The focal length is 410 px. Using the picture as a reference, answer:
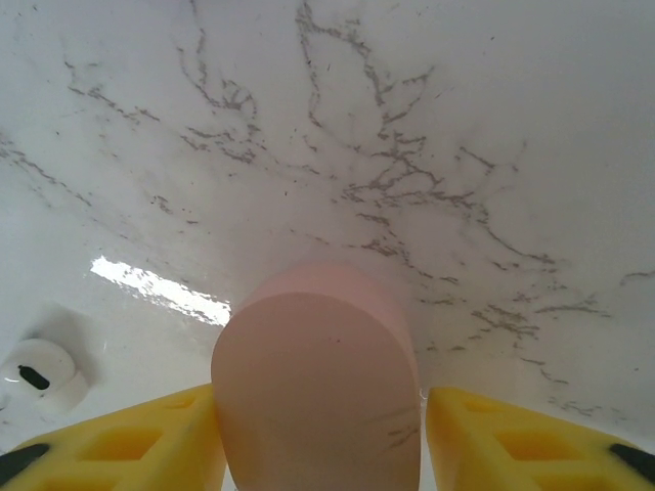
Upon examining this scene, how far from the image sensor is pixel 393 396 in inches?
2.91

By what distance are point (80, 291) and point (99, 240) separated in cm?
1.6

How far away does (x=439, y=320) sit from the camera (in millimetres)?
93

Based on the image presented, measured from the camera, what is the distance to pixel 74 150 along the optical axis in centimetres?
9.6

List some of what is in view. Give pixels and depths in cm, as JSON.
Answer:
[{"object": "pink case", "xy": [318, 389], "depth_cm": 7.5}, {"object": "white earbud", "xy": [41, 373], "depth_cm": 10.4}]

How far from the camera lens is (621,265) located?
8.4 centimetres

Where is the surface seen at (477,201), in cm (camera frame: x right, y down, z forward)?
(3.1, -1.0, 8.5)

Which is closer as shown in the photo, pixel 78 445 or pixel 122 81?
pixel 78 445

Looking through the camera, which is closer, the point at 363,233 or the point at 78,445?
the point at 78,445

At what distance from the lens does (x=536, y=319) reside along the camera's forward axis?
0.09 meters

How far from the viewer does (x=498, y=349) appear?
0.09 m

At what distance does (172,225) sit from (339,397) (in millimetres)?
56

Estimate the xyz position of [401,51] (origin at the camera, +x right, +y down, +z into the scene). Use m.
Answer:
(0.015, -0.039, 0.079)

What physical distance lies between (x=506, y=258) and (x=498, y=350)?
22mm

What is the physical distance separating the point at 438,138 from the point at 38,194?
0.319 feet

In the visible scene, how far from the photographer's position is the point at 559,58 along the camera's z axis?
0.07 meters

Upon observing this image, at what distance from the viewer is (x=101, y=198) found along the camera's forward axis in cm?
9.8
